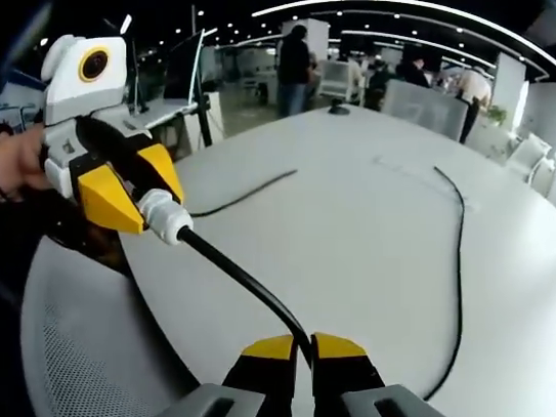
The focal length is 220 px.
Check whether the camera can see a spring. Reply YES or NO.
NO
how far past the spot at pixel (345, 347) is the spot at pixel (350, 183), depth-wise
around 0.366 m
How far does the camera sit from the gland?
around 0.091 m
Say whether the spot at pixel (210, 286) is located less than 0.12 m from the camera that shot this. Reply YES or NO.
NO
